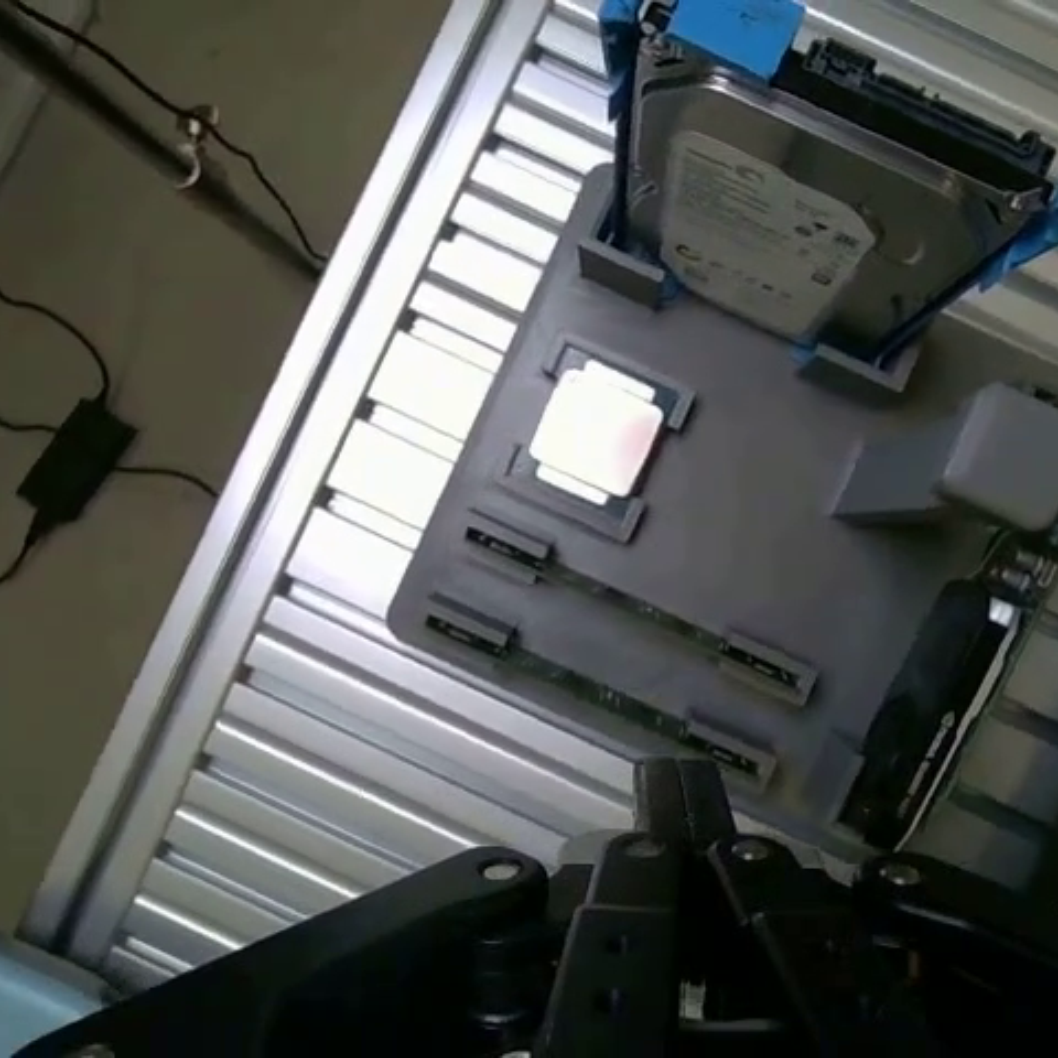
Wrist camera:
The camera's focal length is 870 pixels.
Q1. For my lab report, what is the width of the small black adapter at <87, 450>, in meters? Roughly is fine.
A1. 0.09

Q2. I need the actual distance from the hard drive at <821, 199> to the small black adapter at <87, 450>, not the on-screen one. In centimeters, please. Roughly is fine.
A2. 123

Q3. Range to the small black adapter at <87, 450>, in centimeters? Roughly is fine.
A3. 119

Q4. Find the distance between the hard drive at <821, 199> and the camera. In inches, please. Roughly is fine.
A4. 9

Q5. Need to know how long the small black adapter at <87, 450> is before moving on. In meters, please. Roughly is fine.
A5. 0.18

